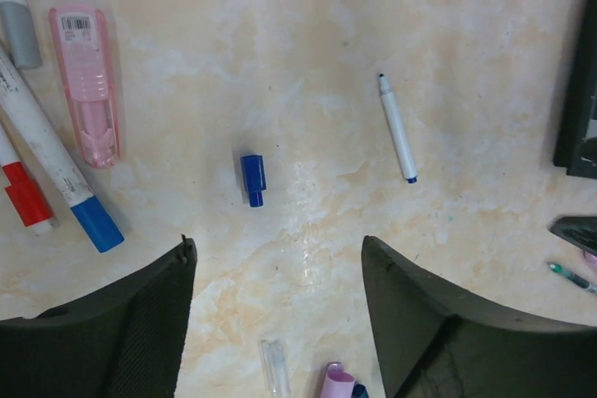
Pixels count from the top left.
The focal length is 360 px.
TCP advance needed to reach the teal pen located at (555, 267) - 0.092 m
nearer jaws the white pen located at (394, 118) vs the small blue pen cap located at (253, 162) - the small blue pen cap
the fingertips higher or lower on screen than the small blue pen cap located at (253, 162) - lower
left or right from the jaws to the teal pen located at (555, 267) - right
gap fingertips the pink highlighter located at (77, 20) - 0.157 m
